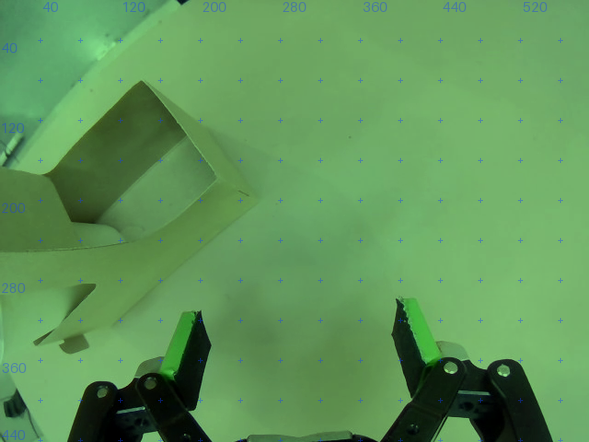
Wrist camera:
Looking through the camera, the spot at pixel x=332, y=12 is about 25.1 cm away.
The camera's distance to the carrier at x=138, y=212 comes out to 26.2 cm.
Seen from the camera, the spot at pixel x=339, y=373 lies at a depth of 23.0 cm.
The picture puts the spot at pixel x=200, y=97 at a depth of 26.2 cm.
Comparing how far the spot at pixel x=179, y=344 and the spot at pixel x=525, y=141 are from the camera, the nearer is the spot at pixel x=179, y=344.
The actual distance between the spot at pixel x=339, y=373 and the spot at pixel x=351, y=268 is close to 7.9 cm.
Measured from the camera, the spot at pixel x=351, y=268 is 23.5 cm away.
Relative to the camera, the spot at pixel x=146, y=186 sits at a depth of 26.2 cm.
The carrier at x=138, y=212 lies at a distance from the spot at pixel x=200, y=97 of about 11.1 cm.
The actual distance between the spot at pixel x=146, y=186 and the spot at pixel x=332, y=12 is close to 22.1 cm.
